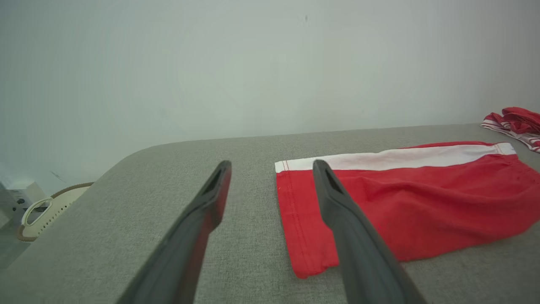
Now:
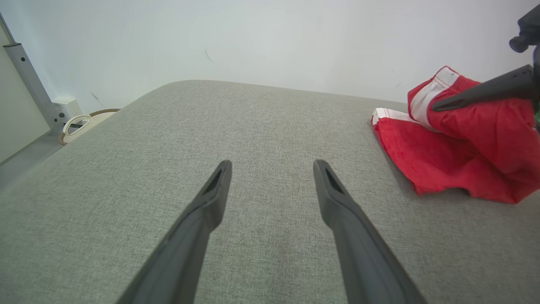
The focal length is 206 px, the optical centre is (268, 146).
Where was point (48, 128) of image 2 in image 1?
[6, 219]
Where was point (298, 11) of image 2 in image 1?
[252, 59]
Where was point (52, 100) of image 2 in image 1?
[8, 187]
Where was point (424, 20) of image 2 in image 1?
[372, 47]
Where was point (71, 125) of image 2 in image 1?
[32, 211]
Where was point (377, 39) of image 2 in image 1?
[334, 72]
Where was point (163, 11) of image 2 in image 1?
[115, 79]
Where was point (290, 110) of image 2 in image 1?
[260, 170]
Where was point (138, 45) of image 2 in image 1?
[94, 116]
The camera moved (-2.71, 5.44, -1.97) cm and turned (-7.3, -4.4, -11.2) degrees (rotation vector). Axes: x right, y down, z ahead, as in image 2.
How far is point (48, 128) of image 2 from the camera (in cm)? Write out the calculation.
Match in image 1: (6, 219)
Lens distortion: too large to triangulate
Depth by eye ~ 67.1 cm
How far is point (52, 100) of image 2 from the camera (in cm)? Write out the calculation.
Match in image 1: (8, 187)
Lens distortion: too large to triangulate
Depth by eye ~ 69.1 cm
